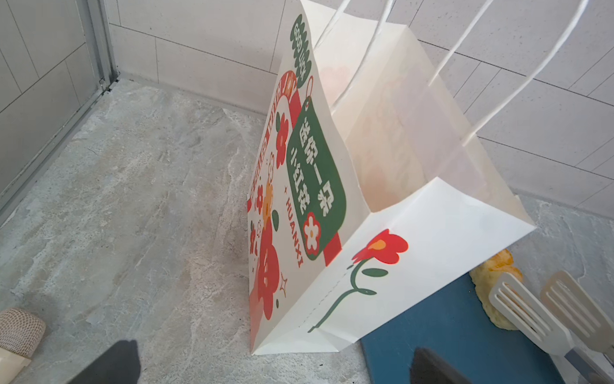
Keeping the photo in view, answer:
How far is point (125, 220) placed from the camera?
0.381 metres

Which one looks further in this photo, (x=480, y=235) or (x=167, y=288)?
(x=167, y=288)

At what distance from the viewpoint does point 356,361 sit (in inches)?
14.98

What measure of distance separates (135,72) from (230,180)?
0.307m

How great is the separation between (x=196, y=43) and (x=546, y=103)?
64.8 centimetres

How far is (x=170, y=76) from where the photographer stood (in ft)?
1.817

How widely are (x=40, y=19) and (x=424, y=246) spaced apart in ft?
1.799

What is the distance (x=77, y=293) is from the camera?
12.41 inches

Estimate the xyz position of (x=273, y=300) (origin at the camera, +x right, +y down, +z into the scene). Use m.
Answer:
(-0.032, 0.090, 0.261)

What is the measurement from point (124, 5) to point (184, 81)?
14.8 centimetres

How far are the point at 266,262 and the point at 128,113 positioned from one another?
0.409 m

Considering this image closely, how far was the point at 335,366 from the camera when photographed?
14.45 inches

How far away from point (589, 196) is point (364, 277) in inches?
31.74

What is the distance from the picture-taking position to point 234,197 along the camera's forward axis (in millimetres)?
462

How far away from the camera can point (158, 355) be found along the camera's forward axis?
1.008 ft

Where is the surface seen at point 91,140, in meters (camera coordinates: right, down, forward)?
(-0.351, -0.078, 0.443)

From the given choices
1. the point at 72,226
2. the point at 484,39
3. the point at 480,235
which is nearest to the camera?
the point at 480,235

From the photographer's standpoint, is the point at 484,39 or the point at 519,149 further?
the point at 519,149

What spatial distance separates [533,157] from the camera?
68.4cm

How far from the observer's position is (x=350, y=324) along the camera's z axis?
11.21 inches

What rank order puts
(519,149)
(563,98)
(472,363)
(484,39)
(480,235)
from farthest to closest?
(519,149) → (563,98) → (484,39) → (472,363) → (480,235)

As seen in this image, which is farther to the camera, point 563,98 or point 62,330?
point 563,98

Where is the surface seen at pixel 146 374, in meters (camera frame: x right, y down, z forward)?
(-0.169, 0.178, 0.296)
